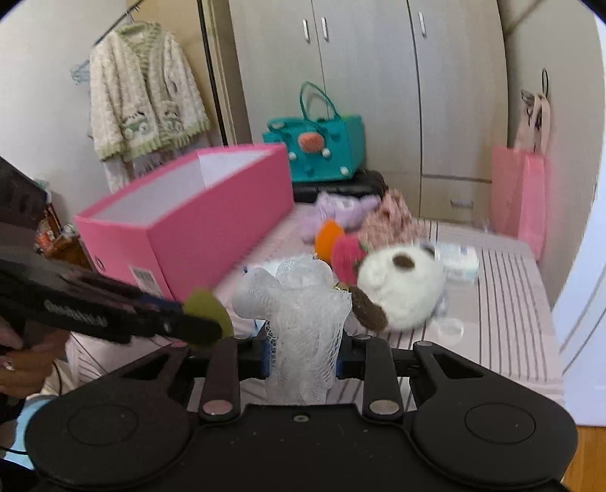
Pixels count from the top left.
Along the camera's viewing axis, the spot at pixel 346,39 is 773mm out.
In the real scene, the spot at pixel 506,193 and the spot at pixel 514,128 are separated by 318mm, point to point.
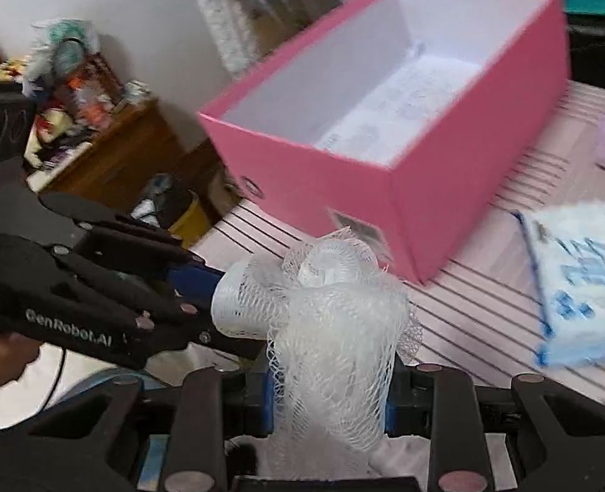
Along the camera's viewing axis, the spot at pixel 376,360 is 102mm out.
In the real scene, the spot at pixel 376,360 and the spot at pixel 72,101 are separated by 1475mm, point to point.
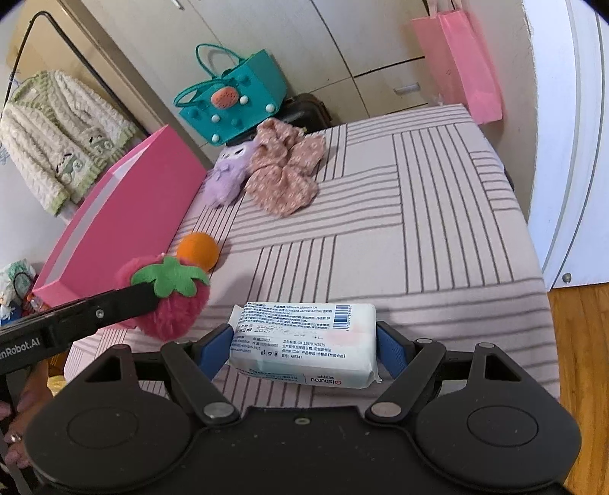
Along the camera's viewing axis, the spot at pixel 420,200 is 208mm out.
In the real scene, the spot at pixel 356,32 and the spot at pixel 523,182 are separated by 705mm, point to point.
